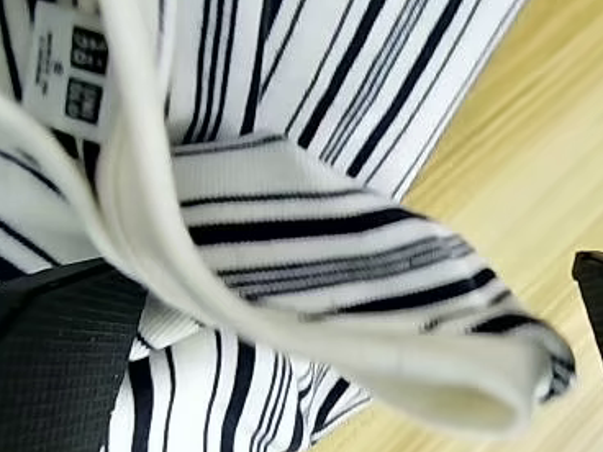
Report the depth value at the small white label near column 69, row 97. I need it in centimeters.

7.9

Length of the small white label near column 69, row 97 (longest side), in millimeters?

18

